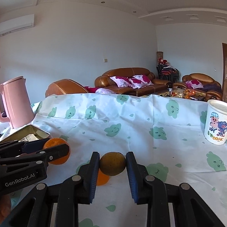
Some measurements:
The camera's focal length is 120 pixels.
1. Which is more close to camera, the brownish-green round fruit @ <112, 164> or the surface at <157, 149>?
a. the surface at <157, 149>
b. the brownish-green round fruit @ <112, 164>
b
2. Quick one: the surface at <55, 66> or the surface at <189, 110>, which is farther out from the camera?
a. the surface at <189, 110>
b. the surface at <55, 66>
b
3. Taking depth into account, what's the distance between the surface at <189, 110> and the surface at <157, 149>?
a. 32 cm
b. 51 cm
c. 12 cm
d. 20 cm
d
4. Based on this photo, what's the distance between the surface at <206, 107> and the brownish-green round fruit @ <112, 164>?
a. 39 cm
b. 15 cm
c. 25 cm
d. 10 cm
a
5. Need depth of the surface at <41, 105> from the camera.
a. 24 cm
b. 51 cm
b
